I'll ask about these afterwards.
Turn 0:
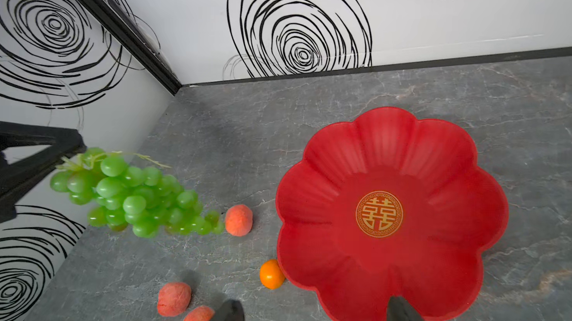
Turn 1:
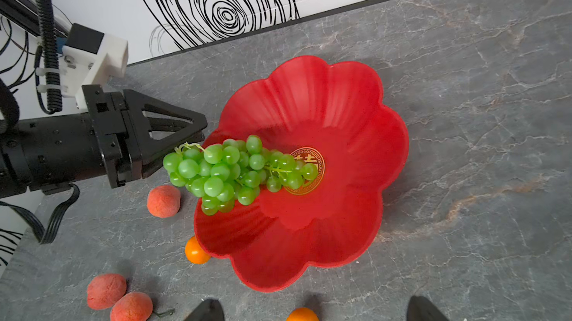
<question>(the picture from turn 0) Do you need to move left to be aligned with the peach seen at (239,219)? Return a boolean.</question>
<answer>True</answer>
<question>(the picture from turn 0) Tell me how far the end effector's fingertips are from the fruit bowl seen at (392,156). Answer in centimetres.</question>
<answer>29.6</answer>
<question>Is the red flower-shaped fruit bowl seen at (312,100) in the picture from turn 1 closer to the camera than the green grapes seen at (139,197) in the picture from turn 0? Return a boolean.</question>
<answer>False</answer>
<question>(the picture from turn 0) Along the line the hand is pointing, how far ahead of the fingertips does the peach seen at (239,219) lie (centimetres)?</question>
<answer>23.9</answer>
